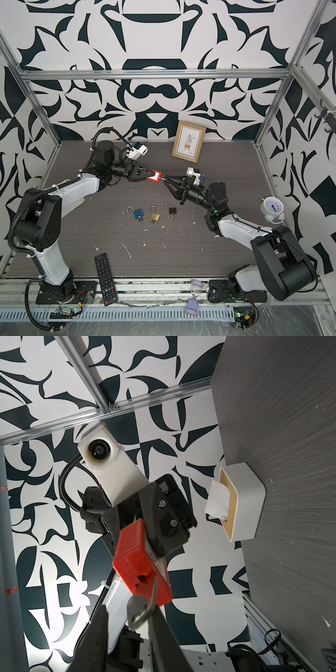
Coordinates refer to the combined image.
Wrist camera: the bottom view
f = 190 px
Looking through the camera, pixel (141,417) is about 77 cm away.
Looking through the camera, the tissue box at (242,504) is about 49 cm away.
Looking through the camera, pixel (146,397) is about 75 cm away.
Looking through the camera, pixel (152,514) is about 15 cm away.
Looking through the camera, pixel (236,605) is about 76 cm away.
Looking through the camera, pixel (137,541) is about 11 cm away.
